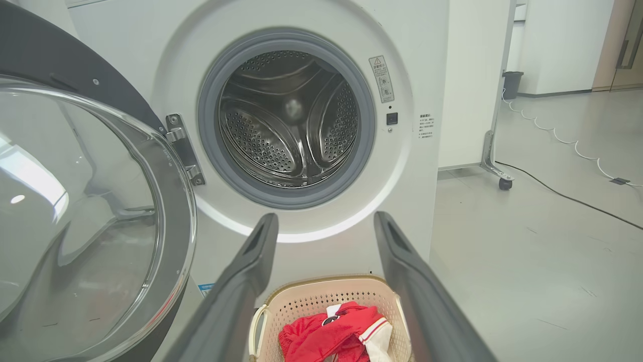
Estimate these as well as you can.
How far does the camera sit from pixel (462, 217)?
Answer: 107.5 cm
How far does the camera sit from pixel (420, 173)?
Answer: 51.3 cm
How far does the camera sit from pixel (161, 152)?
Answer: 31.2 cm
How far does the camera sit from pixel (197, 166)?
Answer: 47.7 cm
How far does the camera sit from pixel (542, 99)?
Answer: 231.2 cm
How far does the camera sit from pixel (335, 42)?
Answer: 40.8 cm
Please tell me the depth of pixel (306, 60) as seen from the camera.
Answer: 47.1 cm
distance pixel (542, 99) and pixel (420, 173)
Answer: 279.4 cm
